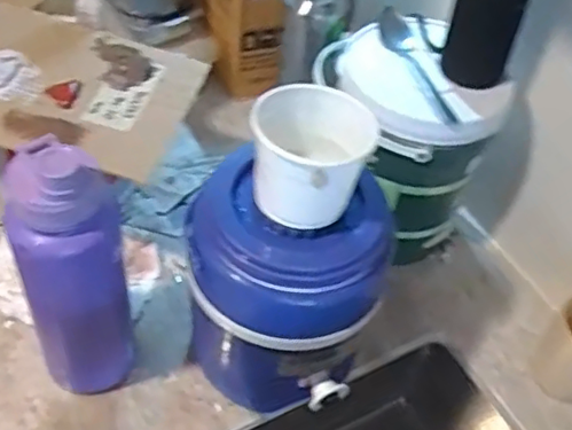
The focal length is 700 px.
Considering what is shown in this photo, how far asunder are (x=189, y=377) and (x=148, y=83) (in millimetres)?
293

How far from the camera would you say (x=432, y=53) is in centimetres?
72.3

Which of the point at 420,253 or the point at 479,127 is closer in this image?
the point at 479,127

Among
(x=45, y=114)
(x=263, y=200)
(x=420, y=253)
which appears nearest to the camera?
(x=263, y=200)

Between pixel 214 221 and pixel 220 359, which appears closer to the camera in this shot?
pixel 214 221

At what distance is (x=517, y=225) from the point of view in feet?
2.735

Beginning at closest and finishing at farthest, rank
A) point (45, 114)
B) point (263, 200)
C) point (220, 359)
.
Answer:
point (263, 200)
point (45, 114)
point (220, 359)

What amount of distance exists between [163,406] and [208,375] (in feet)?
0.176

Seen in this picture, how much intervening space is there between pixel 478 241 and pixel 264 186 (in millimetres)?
377

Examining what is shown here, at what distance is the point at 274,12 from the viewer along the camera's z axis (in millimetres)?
862

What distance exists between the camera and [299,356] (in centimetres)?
58.5

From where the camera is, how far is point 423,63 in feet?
2.381

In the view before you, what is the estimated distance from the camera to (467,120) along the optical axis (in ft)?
2.173

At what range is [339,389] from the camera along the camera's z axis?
64.0 cm

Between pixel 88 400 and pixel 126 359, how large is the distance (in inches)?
2.22

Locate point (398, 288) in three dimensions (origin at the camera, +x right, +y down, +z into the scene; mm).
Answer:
(128, 83, 806)

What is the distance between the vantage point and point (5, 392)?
66.2 cm

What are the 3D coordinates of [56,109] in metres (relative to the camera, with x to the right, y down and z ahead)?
(-0.210, -0.097, 0.628)

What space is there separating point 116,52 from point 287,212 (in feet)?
0.863

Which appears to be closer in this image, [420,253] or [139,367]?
[139,367]

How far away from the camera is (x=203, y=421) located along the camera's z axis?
67.5 cm

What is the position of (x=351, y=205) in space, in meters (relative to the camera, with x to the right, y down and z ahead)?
(0.052, -0.007, 0.559)

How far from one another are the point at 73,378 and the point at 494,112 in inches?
18.95
